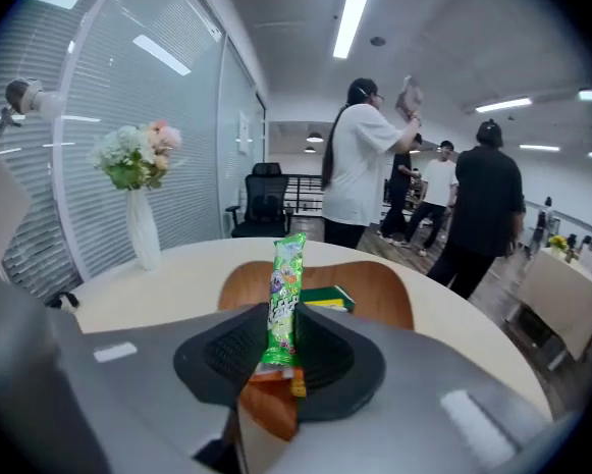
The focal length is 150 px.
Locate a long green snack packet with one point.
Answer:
(285,295)

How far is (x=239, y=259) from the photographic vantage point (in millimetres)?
401

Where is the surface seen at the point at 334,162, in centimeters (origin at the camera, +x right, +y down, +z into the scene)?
(21.6, -40.7, 78.2)

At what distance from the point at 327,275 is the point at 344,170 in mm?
677

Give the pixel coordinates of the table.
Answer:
(452, 323)

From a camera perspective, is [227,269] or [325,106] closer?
[227,269]

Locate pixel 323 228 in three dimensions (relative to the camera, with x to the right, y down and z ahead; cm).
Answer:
(49.8, -14.6, 276.1)

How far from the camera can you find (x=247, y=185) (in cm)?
168.4

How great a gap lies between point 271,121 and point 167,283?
345.9 centimetres

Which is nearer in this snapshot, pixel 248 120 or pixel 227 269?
pixel 227 269

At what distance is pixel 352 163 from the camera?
0.728 m

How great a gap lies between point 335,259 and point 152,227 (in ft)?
1.614

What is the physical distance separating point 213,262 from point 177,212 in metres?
0.647

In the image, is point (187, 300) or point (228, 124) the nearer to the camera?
point (187, 300)

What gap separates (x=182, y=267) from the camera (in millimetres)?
342

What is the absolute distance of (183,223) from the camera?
0.827 metres

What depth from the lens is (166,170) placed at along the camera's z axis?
286mm

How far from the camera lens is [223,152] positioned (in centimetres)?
121.7

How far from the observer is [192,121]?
0.716 metres
